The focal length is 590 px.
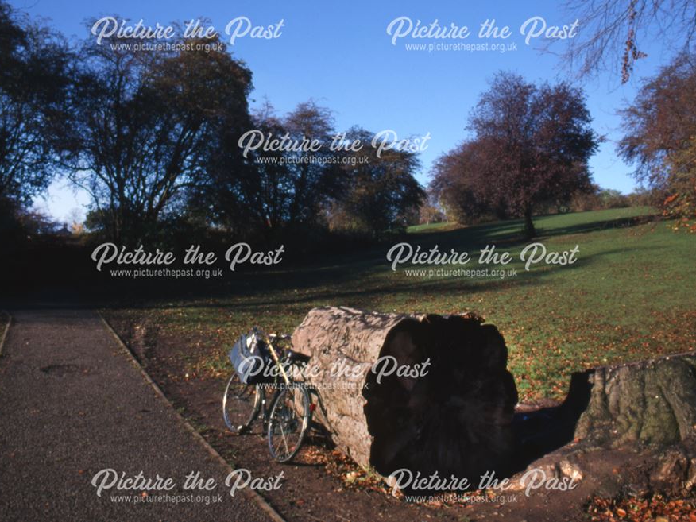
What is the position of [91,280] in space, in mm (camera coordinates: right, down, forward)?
(-12004, 930, 27402)

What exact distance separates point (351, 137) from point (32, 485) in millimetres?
47299

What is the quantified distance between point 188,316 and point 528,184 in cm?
2334

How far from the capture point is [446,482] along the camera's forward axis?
18.9 feet

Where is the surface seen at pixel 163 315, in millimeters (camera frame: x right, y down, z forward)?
(-5343, 1562, 16957)

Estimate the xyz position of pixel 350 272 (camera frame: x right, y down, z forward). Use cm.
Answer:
(13, 55, 2920)

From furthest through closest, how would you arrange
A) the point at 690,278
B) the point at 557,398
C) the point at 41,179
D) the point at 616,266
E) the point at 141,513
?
the point at 41,179 > the point at 616,266 > the point at 690,278 > the point at 557,398 > the point at 141,513

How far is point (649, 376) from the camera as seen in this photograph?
5.47 meters

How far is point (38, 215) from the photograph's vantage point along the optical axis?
149 feet

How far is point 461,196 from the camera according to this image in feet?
205

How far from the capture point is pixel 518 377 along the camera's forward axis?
9055 mm

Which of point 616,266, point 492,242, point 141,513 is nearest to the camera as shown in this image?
point 141,513

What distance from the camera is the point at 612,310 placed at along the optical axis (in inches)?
555

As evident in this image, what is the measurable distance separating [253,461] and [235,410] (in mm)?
1734

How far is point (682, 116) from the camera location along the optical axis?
21.9 metres

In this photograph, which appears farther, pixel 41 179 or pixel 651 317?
pixel 41 179

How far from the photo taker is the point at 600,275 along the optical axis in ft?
65.7

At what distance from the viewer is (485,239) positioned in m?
41.0

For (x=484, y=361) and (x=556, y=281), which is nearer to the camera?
(x=484, y=361)

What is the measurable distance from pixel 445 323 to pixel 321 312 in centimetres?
182

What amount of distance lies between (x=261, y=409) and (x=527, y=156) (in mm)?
30108

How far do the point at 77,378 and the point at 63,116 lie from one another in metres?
19.3

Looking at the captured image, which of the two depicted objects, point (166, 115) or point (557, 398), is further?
point (166, 115)
